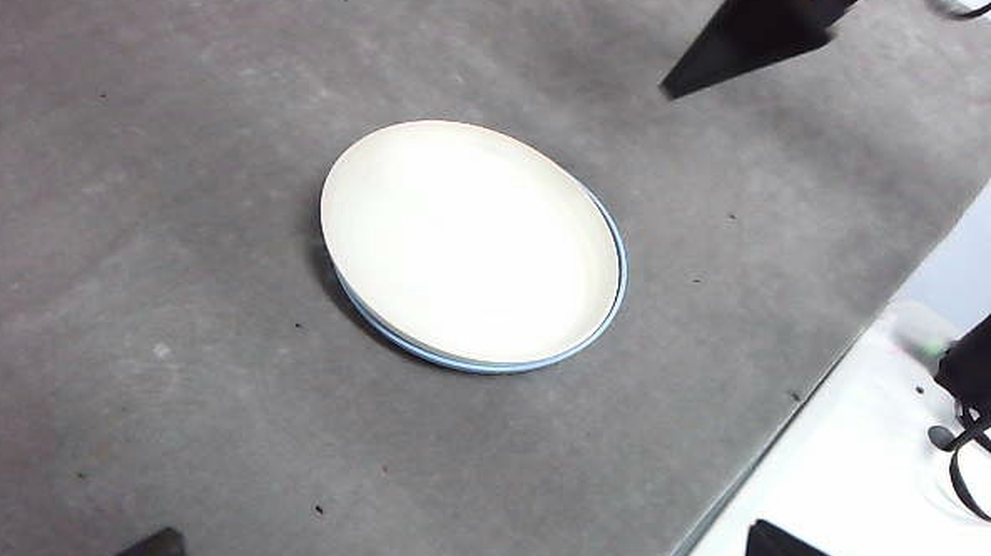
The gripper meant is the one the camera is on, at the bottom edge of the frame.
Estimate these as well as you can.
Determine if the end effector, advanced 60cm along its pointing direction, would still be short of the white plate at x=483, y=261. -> no
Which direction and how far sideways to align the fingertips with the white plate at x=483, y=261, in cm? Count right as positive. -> +0.9
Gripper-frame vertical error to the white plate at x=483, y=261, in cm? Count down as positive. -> +4.4
